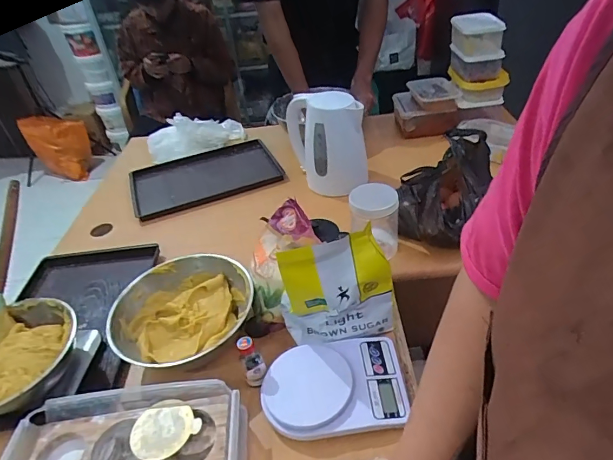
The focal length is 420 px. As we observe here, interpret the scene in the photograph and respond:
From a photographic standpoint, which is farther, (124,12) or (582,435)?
(124,12)

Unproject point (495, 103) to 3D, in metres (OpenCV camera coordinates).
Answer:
(0.543, -0.362, 1.156)

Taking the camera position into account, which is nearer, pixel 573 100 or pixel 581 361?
pixel 581 361

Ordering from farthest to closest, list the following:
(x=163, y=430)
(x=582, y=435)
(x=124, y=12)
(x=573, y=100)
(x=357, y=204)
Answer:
(x=124, y=12) > (x=357, y=204) > (x=163, y=430) > (x=573, y=100) > (x=582, y=435)

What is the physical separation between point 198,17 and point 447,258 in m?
1.768

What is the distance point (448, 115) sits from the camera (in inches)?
46.65

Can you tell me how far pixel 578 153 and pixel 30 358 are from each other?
72.6 cm

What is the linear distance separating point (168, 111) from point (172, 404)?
1816 mm

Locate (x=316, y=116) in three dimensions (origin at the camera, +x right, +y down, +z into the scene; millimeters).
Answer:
(24, -245, 898)

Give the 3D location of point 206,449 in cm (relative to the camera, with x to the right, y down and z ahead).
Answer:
(-12.7, 28.4, 55.7)

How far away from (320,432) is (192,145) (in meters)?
0.943

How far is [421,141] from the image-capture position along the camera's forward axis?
1.208 metres

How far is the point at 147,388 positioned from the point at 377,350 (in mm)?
328

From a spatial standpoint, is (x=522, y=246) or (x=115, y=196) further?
(x=115, y=196)

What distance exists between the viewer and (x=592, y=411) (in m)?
0.176

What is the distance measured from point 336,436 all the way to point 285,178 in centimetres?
68.4

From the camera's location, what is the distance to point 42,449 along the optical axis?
22.70 inches

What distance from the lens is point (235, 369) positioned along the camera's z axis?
0.641 meters

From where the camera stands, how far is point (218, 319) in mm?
707

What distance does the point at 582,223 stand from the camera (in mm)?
194

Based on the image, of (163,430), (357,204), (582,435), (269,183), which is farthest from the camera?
(269,183)

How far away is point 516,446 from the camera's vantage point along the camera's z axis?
0.651 ft

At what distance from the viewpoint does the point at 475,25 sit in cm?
109.4
